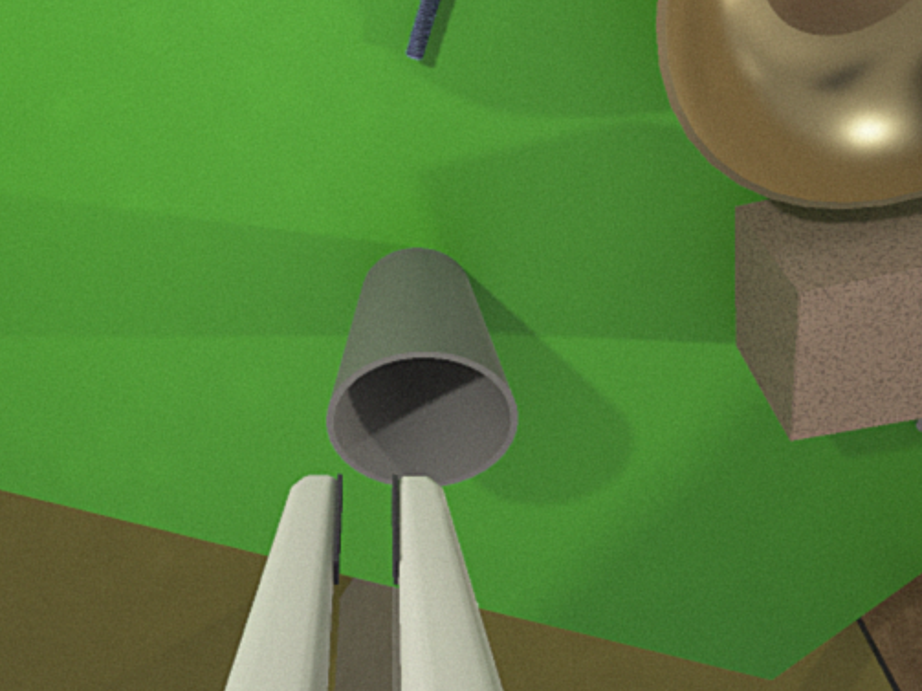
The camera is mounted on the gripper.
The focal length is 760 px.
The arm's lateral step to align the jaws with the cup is 0.8 inches right.
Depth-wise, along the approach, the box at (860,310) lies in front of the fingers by 6.7 inches.
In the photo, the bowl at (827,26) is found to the right of the gripper.
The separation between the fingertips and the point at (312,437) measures 13.8 inches.
